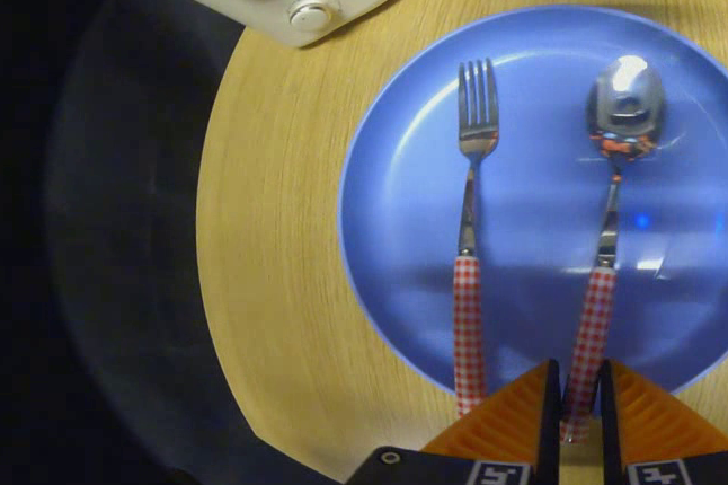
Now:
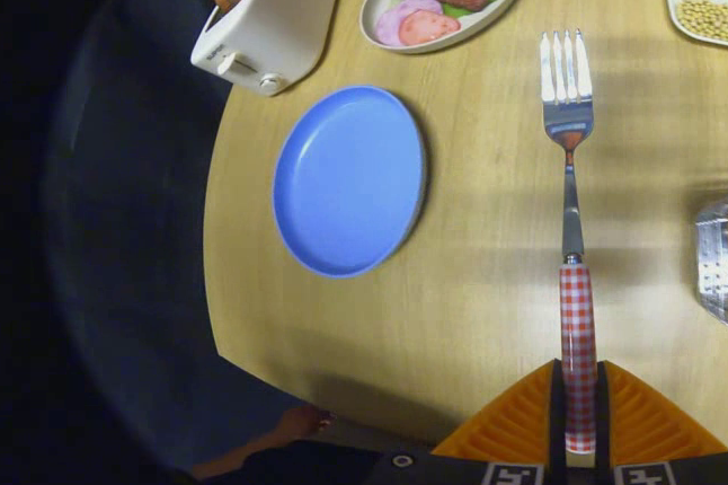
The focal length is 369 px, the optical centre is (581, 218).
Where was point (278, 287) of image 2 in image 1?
[366, 390]
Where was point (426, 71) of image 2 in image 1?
[669, 8]
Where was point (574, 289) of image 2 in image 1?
moved
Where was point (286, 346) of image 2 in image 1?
hidden
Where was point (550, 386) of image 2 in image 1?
on the gripper
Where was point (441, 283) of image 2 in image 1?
out of view
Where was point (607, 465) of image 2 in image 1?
on the gripper
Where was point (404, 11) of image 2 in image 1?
out of view
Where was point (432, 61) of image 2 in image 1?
out of view
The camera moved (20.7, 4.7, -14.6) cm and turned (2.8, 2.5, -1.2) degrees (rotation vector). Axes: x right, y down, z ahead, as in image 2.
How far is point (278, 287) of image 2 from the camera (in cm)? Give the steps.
In image 1: (366, 390)
Lens distortion: too large to triangulate
Estimated depth ≈ 33.0 cm
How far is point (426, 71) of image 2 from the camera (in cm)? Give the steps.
In image 1: (669, 8)
Lens distortion: too large to triangulate
Estimated depth ≈ 32.8 cm
